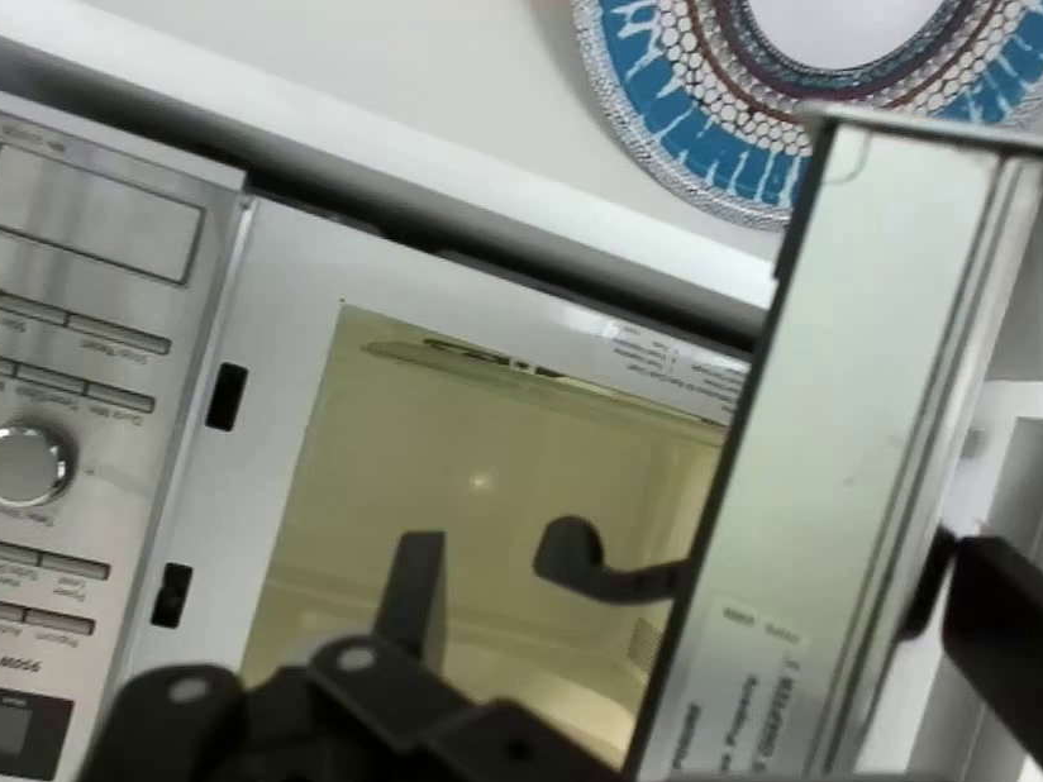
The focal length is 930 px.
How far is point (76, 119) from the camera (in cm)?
30.8
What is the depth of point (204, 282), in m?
0.327
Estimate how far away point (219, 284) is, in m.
0.331
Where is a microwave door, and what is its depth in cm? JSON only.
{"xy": [849, 442], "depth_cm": 15.3}
